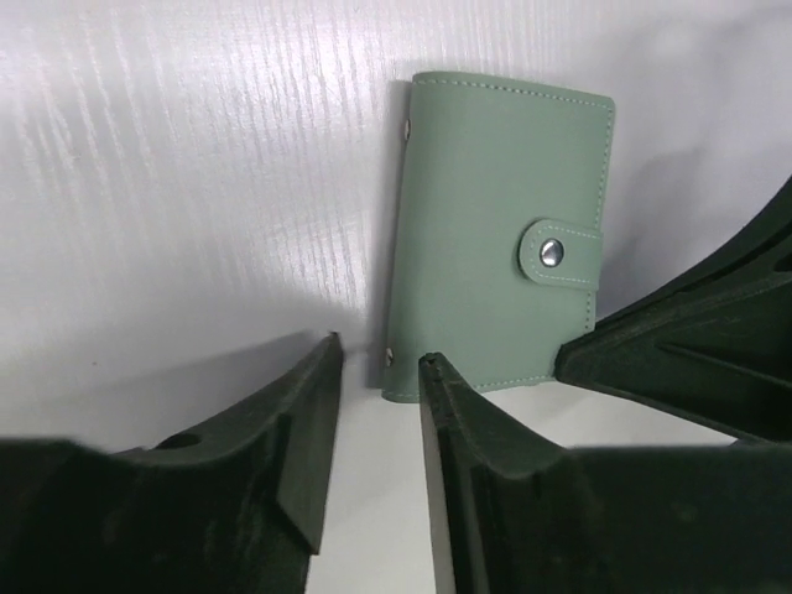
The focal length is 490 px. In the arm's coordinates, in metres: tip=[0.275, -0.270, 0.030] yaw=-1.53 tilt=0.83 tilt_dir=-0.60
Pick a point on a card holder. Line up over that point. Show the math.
Card holder: at (499, 238)
Going straight down, the gripper lands at: (354, 350)
Gap right in the picture ≈ 0.045 m
Gap up in the picture ≈ 0.036 m
Picture right, in the arm's axes = (cos(yaw), sin(yaw)) = (cos(-1.53), sin(-1.53)) = (0.041, -0.999)
Picture up, in the arm's axes = (-sin(yaw), cos(yaw)) = (0.999, 0.041)
Move = gap right · picture right + gap up · picture up = 0.045 · (0.041, -0.999) + 0.036 · (0.999, 0.041) = (0.038, -0.043) m
Target = tip + move = (0.275, -0.270) + (0.038, -0.043) = (0.313, -0.313) m
Distance to move = √(0.038² + (-0.043)²) = 0.057 m
Lined up already (within 0.02 m)? 0.057 ≥ 0.02, so no
